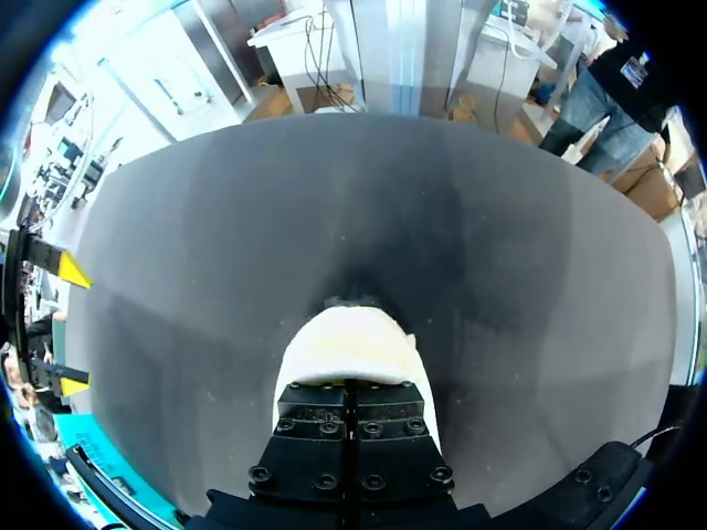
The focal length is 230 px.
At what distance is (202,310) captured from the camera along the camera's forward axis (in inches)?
8.23

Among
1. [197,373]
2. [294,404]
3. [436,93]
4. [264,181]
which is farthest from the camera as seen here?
[436,93]

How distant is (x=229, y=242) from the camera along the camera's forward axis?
0.23 m

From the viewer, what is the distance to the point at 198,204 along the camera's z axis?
24.8 cm

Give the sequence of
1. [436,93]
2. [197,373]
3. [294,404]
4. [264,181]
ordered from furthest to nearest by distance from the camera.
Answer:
1. [436,93]
2. [264,181]
3. [197,373]
4. [294,404]

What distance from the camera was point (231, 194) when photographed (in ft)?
0.80

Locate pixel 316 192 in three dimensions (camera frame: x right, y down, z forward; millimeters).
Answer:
(-36, -79, 226)

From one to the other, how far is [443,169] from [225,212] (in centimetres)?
24.6

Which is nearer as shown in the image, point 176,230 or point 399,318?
point 399,318

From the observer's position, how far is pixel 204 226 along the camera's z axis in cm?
23.6

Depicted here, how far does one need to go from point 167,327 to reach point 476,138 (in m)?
0.44

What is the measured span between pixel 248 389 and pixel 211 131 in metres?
0.39

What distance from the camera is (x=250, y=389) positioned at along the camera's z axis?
0.18 m

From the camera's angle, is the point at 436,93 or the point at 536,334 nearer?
the point at 536,334

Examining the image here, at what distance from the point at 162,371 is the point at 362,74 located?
741 mm

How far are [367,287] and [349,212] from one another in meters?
0.07

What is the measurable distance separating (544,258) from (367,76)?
22.97 inches

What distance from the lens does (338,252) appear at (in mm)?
207

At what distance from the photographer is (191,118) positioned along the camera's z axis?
60.01 inches

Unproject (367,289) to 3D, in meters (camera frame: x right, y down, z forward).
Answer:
(0.013, 0.016, 0.195)

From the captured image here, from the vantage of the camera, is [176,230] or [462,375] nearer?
[462,375]

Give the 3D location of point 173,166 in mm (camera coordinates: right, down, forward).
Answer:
(-306, -179, 286)

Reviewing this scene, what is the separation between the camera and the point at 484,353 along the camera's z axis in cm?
16.8
